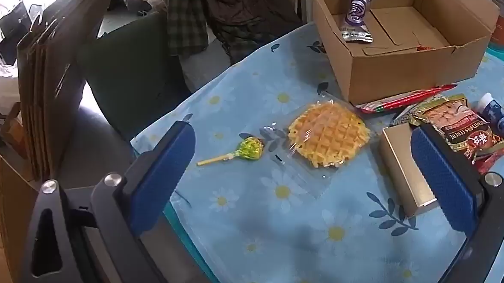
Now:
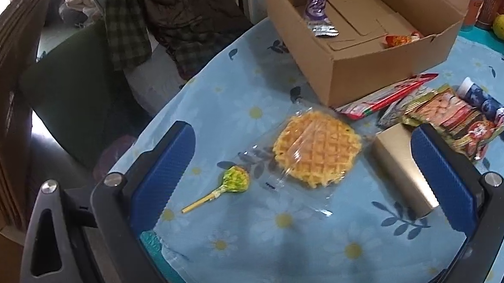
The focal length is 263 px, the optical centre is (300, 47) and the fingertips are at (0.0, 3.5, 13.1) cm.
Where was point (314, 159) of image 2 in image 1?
[321, 141]
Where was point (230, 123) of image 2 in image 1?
[259, 102]
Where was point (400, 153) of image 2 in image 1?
[402, 151]
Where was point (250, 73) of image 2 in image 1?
[286, 65]
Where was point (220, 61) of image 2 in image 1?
[262, 52]
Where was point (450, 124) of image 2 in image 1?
[451, 129]
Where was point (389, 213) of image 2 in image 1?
[380, 206]
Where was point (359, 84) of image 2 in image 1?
[381, 86]
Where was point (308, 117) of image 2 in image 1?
[326, 106]
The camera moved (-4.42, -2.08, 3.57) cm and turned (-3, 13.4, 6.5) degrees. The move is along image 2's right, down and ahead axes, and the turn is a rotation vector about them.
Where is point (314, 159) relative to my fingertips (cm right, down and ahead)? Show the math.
Match in image 1: (321, 141)
Lens distortion: small
Corrected for the turn = (321, 141) rotated by (3, -13.4, -6.5) degrees = (269, 127)
Parallax in x = 269 - 314 = -45 px
Pixels from centre = 269 - 300 = -31 px
Depth = (focal length * move right - pixels from centre * move ahead) / parallax = (263 * (-4.42) - (-31) * 3.57) / (-45) = (-1162.46 - (-110.67)) / (-45) = -1051.79 / (-45) = 23.4 cm
Right of the camera: about 1.4 cm
Down from the camera: about 10.7 cm
From the fingertips = (right, down, depth) - fingertips = (1.4, 10.7, 23.4) - (0.0, 3.5, 13.1) = (1.4, 7.2, 10.3) cm
Between the fingers? no
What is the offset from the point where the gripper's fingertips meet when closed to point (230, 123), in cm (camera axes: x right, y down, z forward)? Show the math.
Match in image 1: (259, 102)
Lens distortion: too large to triangulate
Depth by eye: about 28.4 cm
Right of the camera: about -8.0 cm
Down from the camera: about 8.7 cm
From the fingertips = (right, down, depth) - fingertips = (-8.0, 8.7, 28.4) - (0.0, 3.5, 13.1) = (-8.0, 5.2, 15.3) cm
Between the fingers? no
